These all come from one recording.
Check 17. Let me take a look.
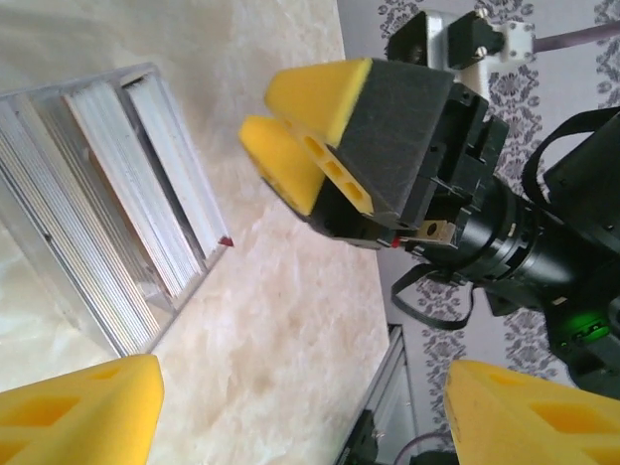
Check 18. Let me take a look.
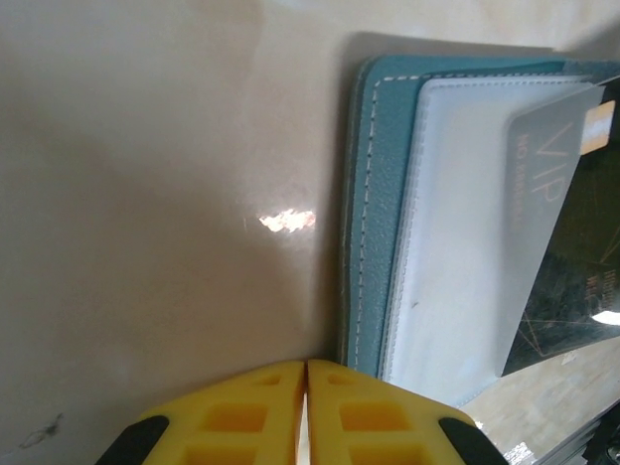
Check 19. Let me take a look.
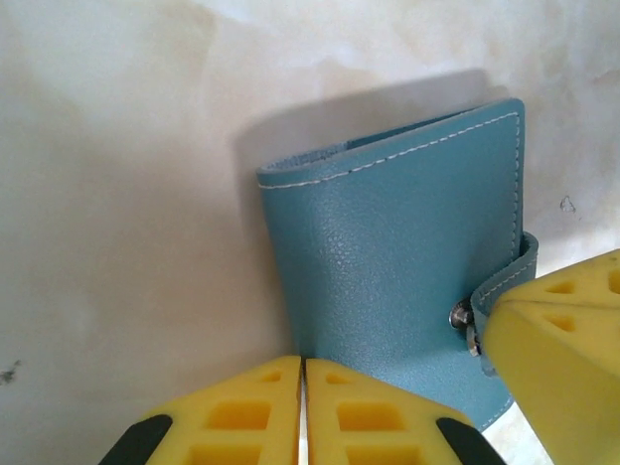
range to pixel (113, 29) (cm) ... 6.3
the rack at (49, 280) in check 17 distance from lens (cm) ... 17.8
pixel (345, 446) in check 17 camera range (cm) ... 45.8
